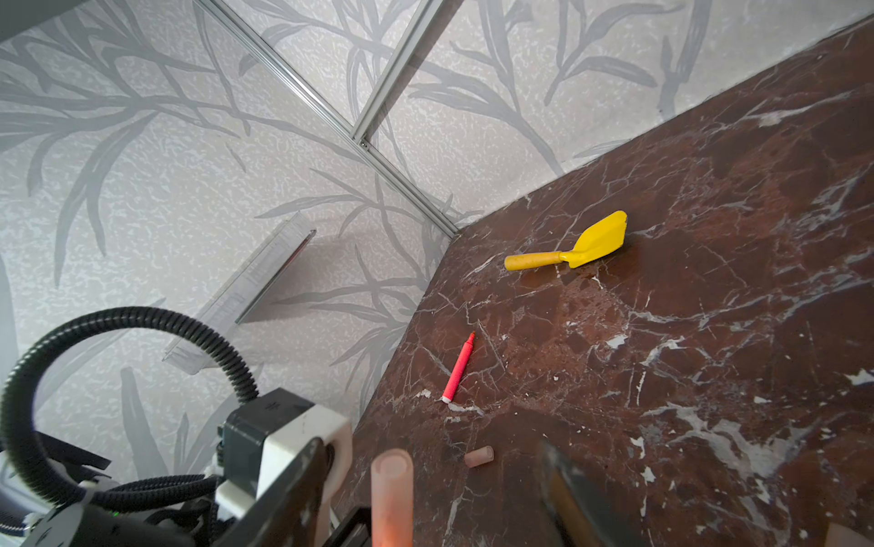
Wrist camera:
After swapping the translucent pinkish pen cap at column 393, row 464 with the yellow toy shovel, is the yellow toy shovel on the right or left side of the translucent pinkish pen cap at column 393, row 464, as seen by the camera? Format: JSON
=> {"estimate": "left"}
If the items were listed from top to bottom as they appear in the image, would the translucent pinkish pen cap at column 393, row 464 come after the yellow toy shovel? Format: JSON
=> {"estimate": "yes"}
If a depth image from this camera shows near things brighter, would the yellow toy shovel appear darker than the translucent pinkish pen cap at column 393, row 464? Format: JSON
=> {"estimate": "yes"}
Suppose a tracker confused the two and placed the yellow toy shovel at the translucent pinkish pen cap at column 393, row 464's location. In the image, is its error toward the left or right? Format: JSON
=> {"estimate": "left"}
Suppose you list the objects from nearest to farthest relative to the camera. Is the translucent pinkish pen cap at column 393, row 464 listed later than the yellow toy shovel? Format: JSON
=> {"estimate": "no"}
